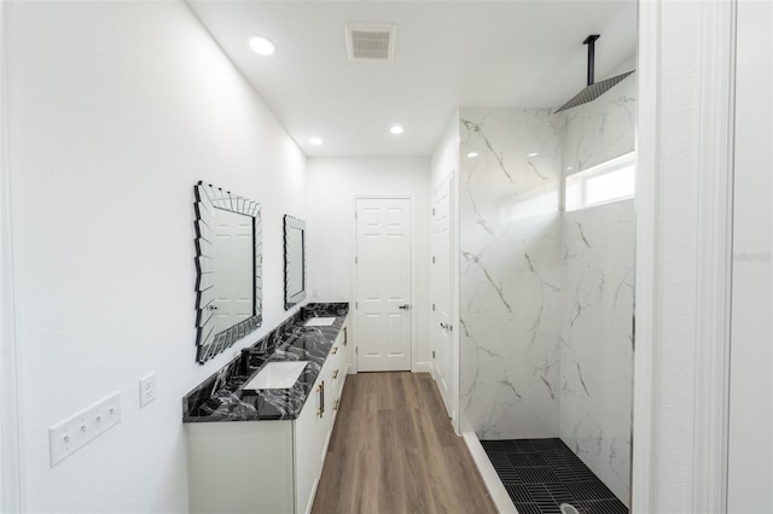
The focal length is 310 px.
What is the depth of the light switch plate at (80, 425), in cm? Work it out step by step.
Endpoints: (49, 449), (120, 401)
Real size: about 26.3 cm
Apparent size = sqrt((120 - 49)^2 + (449 - 401)^2) = 86 px
Distance = focal length * real size / apparent size = 310 * 26.3 / 86 = 94.8 cm
